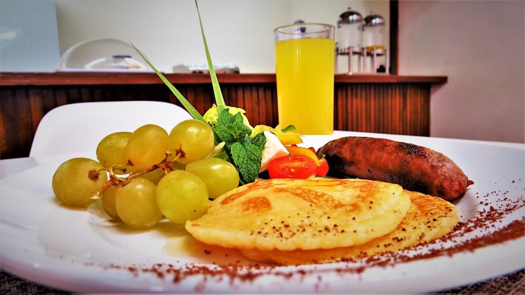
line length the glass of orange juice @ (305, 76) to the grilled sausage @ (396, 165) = 205 mm.
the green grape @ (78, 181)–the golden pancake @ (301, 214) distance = 98 mm.
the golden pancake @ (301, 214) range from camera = 162 mm.
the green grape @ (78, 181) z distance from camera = 186 mm.
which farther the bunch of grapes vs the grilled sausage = The grilled sausage.
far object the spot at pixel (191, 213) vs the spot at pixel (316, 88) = The spot at pixel (316, 88).
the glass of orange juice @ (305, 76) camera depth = 427 mm.
